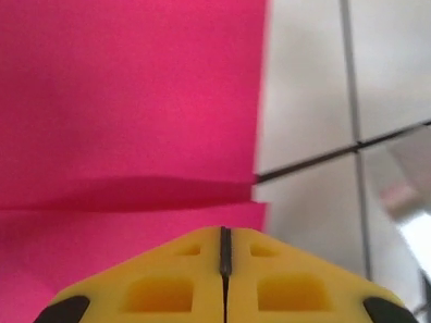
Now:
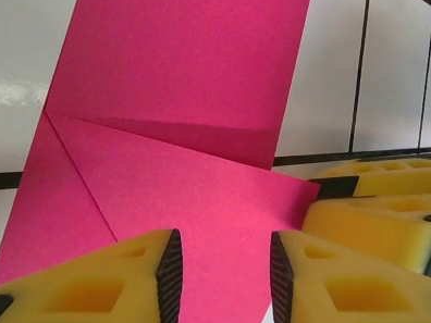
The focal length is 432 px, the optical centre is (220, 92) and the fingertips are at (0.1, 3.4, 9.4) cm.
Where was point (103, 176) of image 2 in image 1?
[50, 257]
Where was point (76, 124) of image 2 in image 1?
[6, 215]
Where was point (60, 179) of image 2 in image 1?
out of view
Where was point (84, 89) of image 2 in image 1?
[8, 174]
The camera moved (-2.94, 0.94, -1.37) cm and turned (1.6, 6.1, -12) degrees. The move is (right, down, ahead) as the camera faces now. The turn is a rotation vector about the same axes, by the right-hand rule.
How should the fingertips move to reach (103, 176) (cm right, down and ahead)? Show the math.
Same point in image 1: (50, 257)
Lens distortion: small
Without the rotation = (50, 257) rotated by (-1.6, -6.1, 12) degrees = (-42, 234)
Disparity in x = -42 - 103 = -145 px
Pixels from centre = -42 - 220 = -262 px
Depth = (focal length * move right - pixels from centre * move ahead) / disparity = (432 * (-2.94) - (-262) * (-1.37)) / (-145) = (-1270.08 - 358.94) / (-145) = -1629.02 / (-145) = 11.2 cm
Right of the camera = (x - centre x) * depth / focal length = (103 - 220) * 11.2 / 432 = -3.0 cm
Down from the camera = (y - centre y) * depth / focal length = (176 - 92) * 11.2 / 432 = 2.2 cm
From the fingertips = (right, down, depth) - fingertips = (-3.0, 2.2, 11.2) - (0.1, 3.4, 9.4) = (-3.1, -1.2, 1.8) cm
Between the fingers? no
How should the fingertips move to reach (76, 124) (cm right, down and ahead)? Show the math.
Same point in image 1: (6, 215)
Lens distortion: small
Without the rotation = (6, 215) rotated by (-1.6, -6.1, 12) degrees = (-81, 181)
Disparity in x = -81 - 76 = -157 px
Pixels from centre = -81 - 220 = -301 px
Depth = (focal length * move right - pixels from centre * move ahead) / disparity = (432 * (-2.94) - (-301) * (-1.37)) / (-157) = (-1270.08 - 412.37) / (-157) = -1682.45 / (-157) = 10.7 cm
Right of the camera = (x - centre x) * depth / focal length = (76 - 220) * 10.7 / 432 = -3.6 cm
Down from the camera = (y - centre y) * depth / focal length = (124 - 92) * 10.7 / 432 = 0.8 cm
From the fingertips = (right, down, depth) - fingertips = (-3.6, 0.8, 10.7) - (0.1, 3.4, 9.4) = (-3.7, -2.6, 1.3) cm
Between the fingers? no
